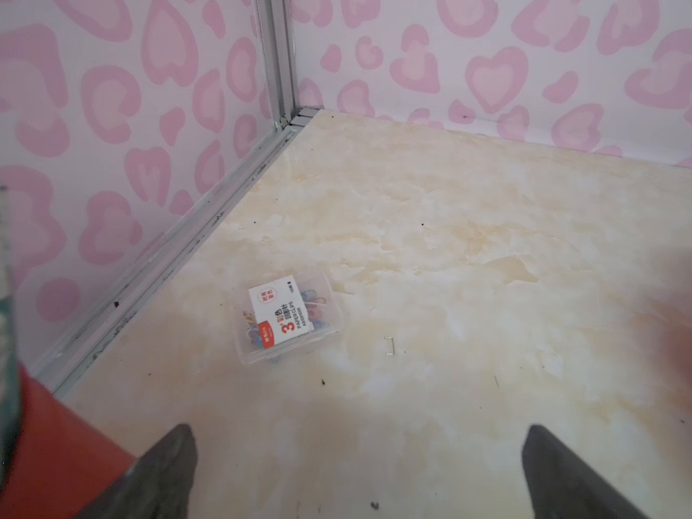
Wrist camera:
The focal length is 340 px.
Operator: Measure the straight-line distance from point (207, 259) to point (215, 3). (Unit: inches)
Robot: 10.9
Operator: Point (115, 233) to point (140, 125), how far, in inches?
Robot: 3.9
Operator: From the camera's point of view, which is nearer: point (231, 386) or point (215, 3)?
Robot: point (231, 386)
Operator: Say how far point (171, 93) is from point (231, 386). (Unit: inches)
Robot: 11.2
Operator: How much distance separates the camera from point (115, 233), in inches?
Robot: 12.9
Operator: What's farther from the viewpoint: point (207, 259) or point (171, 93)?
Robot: point (171, 93)
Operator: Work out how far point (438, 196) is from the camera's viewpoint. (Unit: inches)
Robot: 13.9
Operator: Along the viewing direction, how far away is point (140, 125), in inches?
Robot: 12.9
